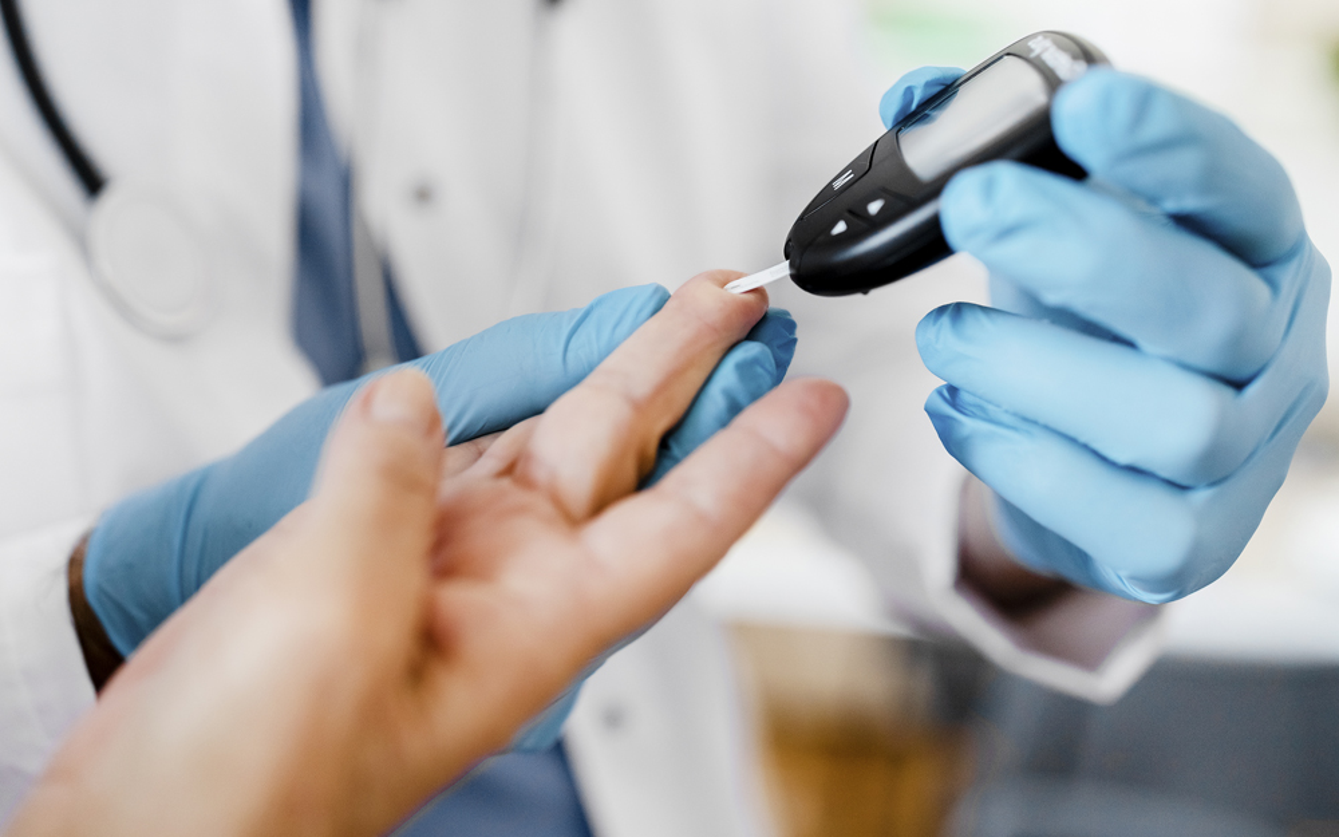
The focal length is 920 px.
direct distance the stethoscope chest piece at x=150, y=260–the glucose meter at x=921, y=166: 22.2 cm
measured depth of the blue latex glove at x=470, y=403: 22.5 cm
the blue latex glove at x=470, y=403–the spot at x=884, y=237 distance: 10.5 cm
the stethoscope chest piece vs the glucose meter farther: the stethoscope chest piece
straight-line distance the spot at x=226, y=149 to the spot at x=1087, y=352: 26.8 cm
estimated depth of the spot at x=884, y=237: 19.6 cm
